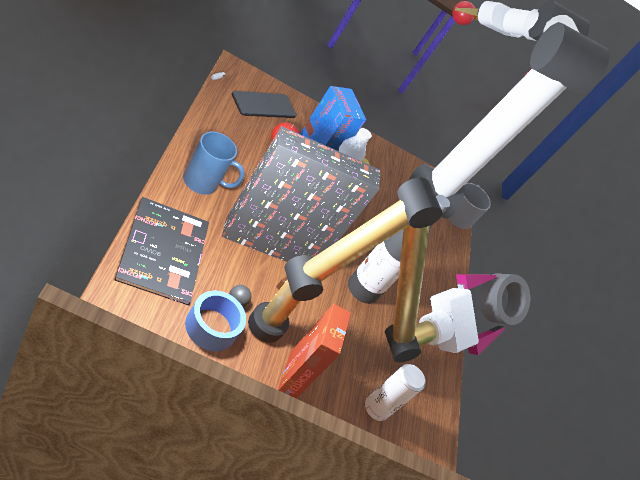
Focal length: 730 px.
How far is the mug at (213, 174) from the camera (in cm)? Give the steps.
Real size: about 12.2 cm
Opposite edges: (204, 194), (231, 140)
Apparent size = sqrt((231 - 204)^2 + (194 - 140)^2) = 60 px
Distance from the camera = focal length * real size / apparent size = 730 * 12.2 / 60 = 148.4 cm
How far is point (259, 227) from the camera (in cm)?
143.1
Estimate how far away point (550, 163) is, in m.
3.59
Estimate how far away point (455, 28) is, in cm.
400.9
